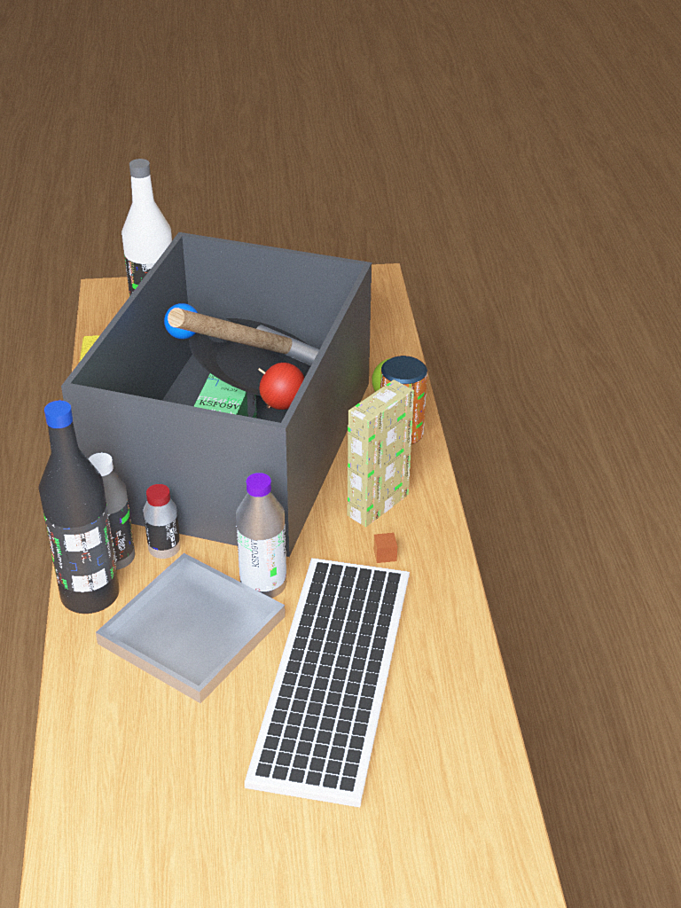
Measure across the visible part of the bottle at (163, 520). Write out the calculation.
Real span ≈ 4.3 cm
Opposite edges: (144, 523), (178, 519)
Span in the image = √((178 − 144)² + (523 − 519)²) = 34 px
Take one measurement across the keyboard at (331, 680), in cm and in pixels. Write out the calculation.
Real span ≈ 13.0 cm
Opposite edges: (278, 669), (384, 692)
Span in the image = √((384 − 278)² + (692 − 669)²) = 108 px
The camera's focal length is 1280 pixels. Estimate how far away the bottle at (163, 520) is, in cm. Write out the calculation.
Distance from the camera = focal length × real span / span in the image = 1280 × 4.3 / 34 = 161.9 cm
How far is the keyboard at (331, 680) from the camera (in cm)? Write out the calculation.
Distance from the camera = focal length × real span / span in the image = 1280 × 13.0 / 108 = 154.1 cm
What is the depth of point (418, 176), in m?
3.974
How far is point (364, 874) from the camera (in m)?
1.340
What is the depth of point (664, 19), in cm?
496.2
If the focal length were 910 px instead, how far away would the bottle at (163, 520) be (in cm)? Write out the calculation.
Distance from the camera = focal length × real span / span in the image = 910 × 4.3 / 34 = 115.1 cm
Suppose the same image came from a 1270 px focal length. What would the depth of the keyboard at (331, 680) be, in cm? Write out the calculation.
Distance from the camera = focal length × real span / span in the image = 1270 × 13.0 / 108 = 152.9 cm
